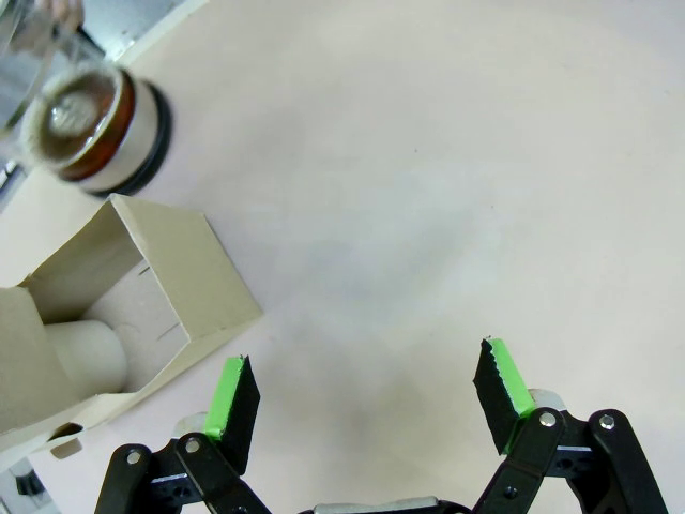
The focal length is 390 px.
Find the real distance, not the image one, between the spot at (569, 185) and the spot at (109, 433).
A: 74.4 cm
B: 39.5 cm
Answer:
B
Tell me the distance between the camera and the spot at (225, 306).
A: 13.0 cm
B: 20.6 cm
Answer:
B
Report the depth value at the spot at (496, 237).
A: 22.7 cm
B: 13.5 cm
Answer:
A
Find the real distance, not the image one, between the spot at (401, 241) and the spot at (225, 306).
A: 6.0 cm
B: 20.5 cm
C: 11.1 cm
Answer:
C
